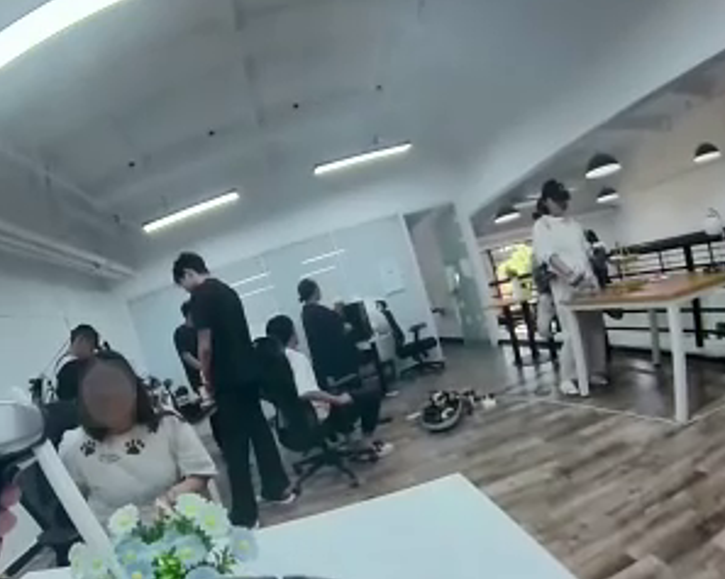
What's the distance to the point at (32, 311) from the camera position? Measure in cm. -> ~295 centimeters.
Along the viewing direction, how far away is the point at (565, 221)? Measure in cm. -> ~292 centimeters.
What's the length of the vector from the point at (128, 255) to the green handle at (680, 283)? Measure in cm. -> Not in the image.
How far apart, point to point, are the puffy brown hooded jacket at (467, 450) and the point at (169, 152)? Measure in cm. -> Puffy brown hooded jacket not found.
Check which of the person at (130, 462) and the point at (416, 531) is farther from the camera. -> The person at (130, 462).
